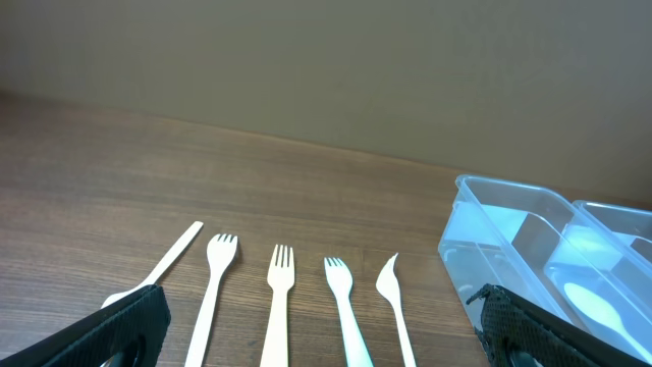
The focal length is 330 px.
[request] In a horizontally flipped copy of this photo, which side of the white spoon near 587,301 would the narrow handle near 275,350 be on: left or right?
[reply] Right
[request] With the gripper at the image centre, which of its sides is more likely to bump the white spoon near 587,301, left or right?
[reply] Right
